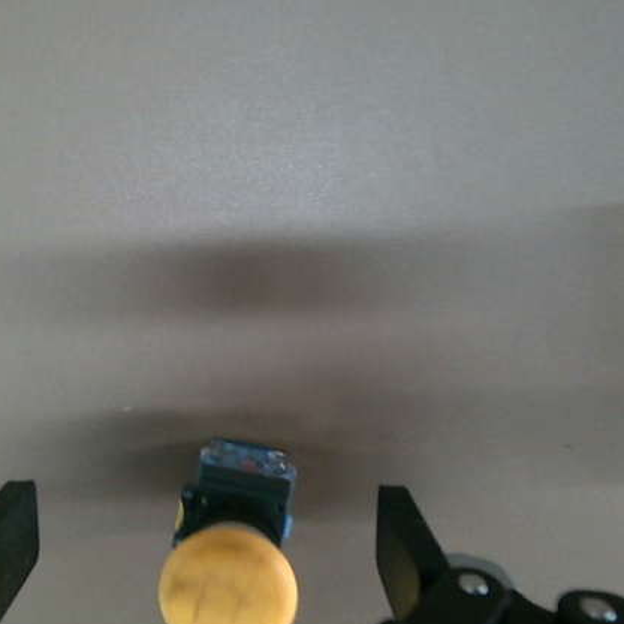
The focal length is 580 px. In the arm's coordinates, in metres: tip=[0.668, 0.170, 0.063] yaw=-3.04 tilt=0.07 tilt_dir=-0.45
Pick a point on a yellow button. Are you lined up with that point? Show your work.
Yellow button: at (228, 582)
Where the gripper would land: (225, 449)
Gap right in the picture ~ 0.005 m
Gap up in the picture ~ -0.019 m
Picture right, in the arm's axes = (cos(yaw), sin(yaw)) = (cos(-3.04), sin(-3.04)) = (-0.995, -0.101)
Picture up, in the arm's axes = (-sin(yaw), cos(yaw)) = (0.101, -0.995)
Move = gap right * picture right + gap up * picture up = 0.005 * (-0.995, -0.101) + (-0.019) * (0.101, -0.995) = (-0.007, 0.018) m
Target = tip + move = (0.668, 0.170) + (-0.007, 0.018) = (0.661, 0.188) m
Length of the move = sqrt((-0.007)**2 + 0.018**2) = 0.019 m
Lined up (within 0.02 m)? 0.019 < 0.02, so yes
